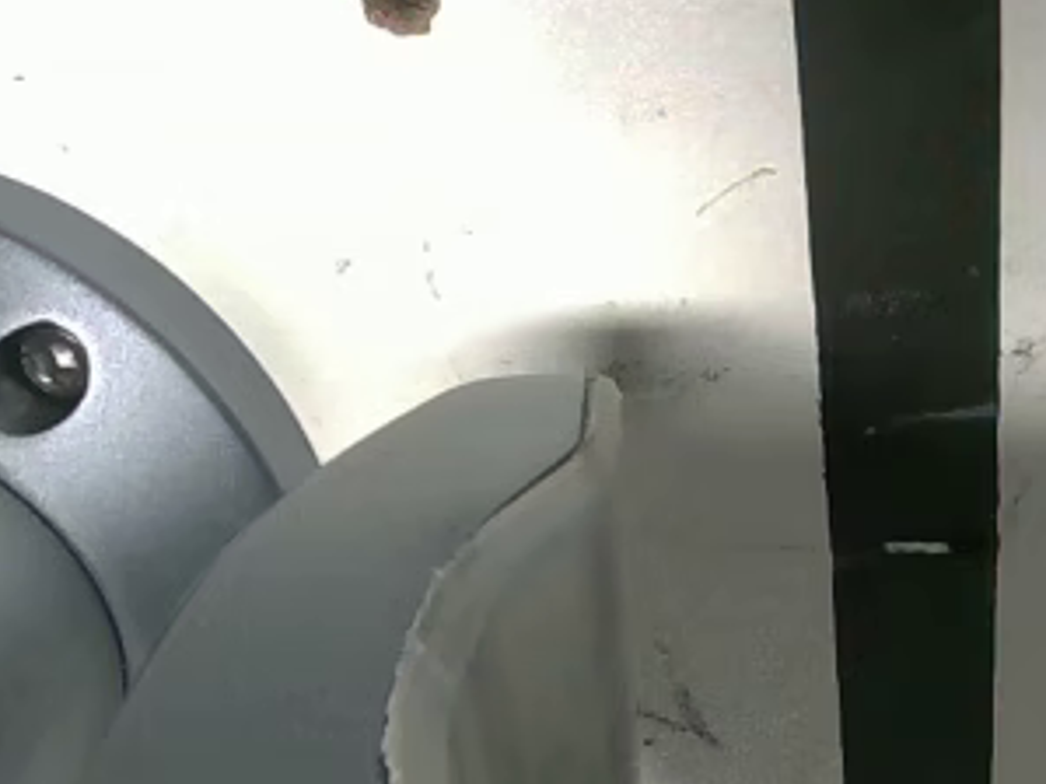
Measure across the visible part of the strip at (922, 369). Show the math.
Actual size ≈ 2.0 cm
Endpoints: (820, 369), (998, 369)
Size in the image = 998 − 820 = 178 px
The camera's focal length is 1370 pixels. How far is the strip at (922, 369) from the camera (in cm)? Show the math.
Depth = focal length × actual size / size in the image = 1370 × 2.0 / 178 = 15.4 cm
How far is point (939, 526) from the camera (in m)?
0.166
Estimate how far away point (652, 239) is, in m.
0.152
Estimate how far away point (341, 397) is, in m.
0.171
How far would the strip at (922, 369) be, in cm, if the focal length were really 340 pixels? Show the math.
Depth = focal length × actual size / size in the image = 340 × 2.0 / 178 = 3.8 cm
